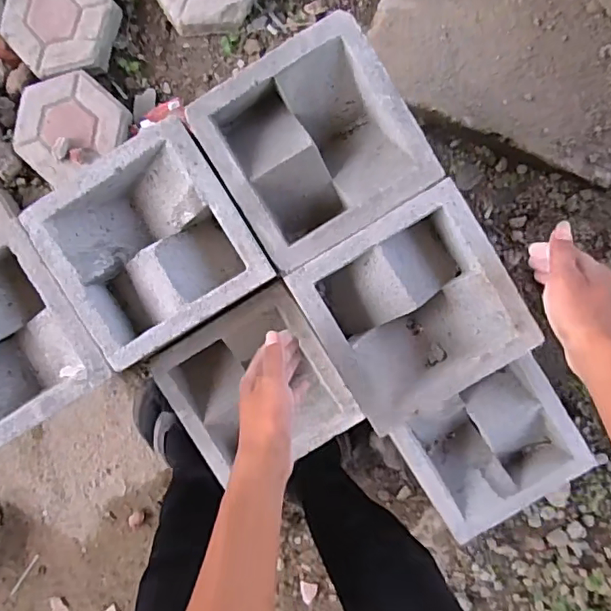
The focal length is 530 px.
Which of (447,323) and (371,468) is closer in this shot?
(447,323)

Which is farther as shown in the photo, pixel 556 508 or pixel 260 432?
pixel 556 508

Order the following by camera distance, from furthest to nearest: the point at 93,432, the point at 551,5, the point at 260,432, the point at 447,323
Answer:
the point at 93,432 > the point at 551,5 > the point at 447,323 > the point at 260,432

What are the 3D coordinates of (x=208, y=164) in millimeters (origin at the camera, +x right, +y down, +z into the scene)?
(-100, -144, 537)

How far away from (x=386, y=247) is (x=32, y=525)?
0.946 meters

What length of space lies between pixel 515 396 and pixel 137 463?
28.67 inches

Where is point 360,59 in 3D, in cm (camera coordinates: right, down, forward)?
(5.5, -24.9, 54.2)

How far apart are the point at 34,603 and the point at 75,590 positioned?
0.088 metres

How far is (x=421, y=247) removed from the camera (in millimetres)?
604

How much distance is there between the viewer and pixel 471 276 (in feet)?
1.888

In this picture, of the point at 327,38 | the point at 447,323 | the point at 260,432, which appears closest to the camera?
the point at 260,432

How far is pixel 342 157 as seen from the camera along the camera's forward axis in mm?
605

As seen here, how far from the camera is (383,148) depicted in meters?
0.572

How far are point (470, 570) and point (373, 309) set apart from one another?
30.53 inches

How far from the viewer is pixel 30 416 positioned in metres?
0.550

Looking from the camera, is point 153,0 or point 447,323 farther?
point 153,0

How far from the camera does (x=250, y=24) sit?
3.279ft

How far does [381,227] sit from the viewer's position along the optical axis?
0.558 meters

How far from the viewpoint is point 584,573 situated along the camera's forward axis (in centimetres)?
110.5

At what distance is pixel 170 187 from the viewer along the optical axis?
22.02 inches

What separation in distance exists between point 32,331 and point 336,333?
13.28 inches

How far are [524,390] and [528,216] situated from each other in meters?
0.451

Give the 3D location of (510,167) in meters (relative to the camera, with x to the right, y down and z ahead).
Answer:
(0.377, -0.257, 1.017)
